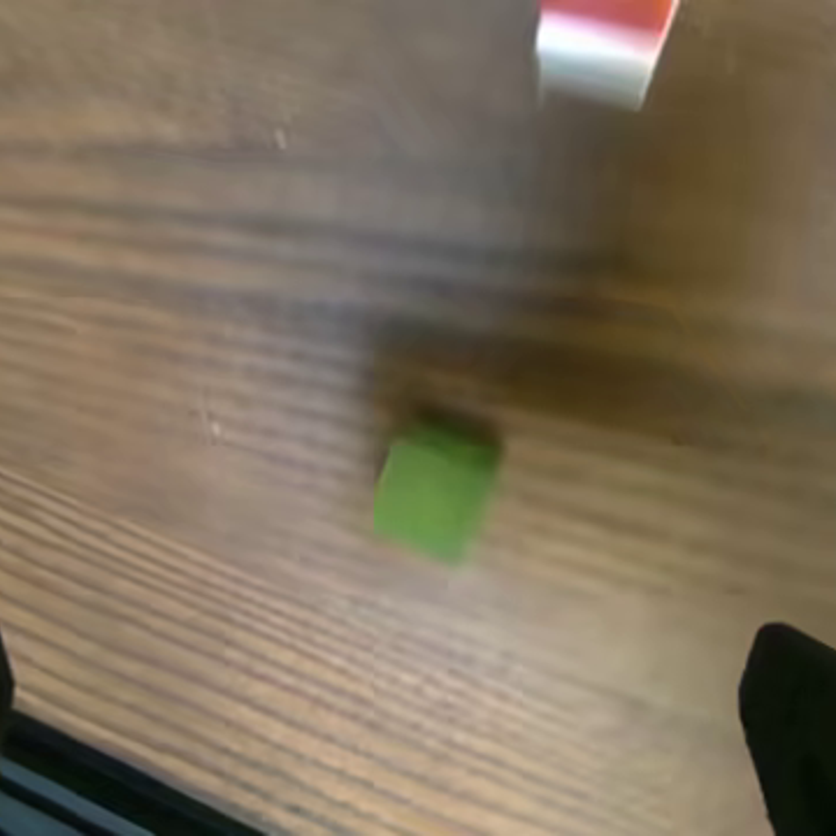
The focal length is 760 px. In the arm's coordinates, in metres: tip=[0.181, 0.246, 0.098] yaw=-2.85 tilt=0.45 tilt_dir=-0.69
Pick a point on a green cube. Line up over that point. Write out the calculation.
Green cube: pixel (440, 491)
Going straight down, the gripper lands at: (476, 501)
Offset right in the picture ≈ -0.009 m
Offset up in the picture ≈ 0.003 m
Picture right, in the arm's axes = (cos(yaw), sin(yaw)) = (cos(-2.85), sin(-2.85)) = (-0.958, -0.287)
Picture up, in the arm's axes = (-sin(yaw), cos(yaw)) = (0.287, -0.958)
Move = offset right · picture right + offset up · picture up = -0.009 · (-0.958, -0.287) + 0.003 · (0.287, -0.958) = (0.009, 0.000) m
New position = tip + move = (0.181, 0.246) + (0.009, 0.000) = (0.190, 0.246) m
Distance to move = √(0.009² + 0.000²) = 0.009 m
Lined up before the move (within 0.02 m)? 0.009 < 0.02, so yes
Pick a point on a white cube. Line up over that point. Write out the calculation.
White cube: pixel (593, 75)
Going straight down, the gripper lands at: (476, 501)
Offset right in the picture ≈ 0.023 m
Offset up in the picture ≈ 0.106 m
Picture right, in the arm's axes = (cos(yaw), sin(yaw)) = (cos(-2.85), sin(-2.85)) = (-0.958, -0.287)
Picture up, in the arm's axes = (-sin(yaw), cos(yaw)) = (0.287, -0.958)
Move = offset right · picture right + offset up · picture up = 0.023 · (-0.958, -0.287) + 0.106 · (0.287, -0.958) = (0.008, -0.108) m
New position = tip + move = (0.181, 0.246) + (0.008, -0.108) = (0.189, 0.138) m
Distance to move = √(0.008² + (-0.108)²) = 0.108 m
Lined up before the move (within 0.02 m)? 0.108 ≥ 0.02, so no
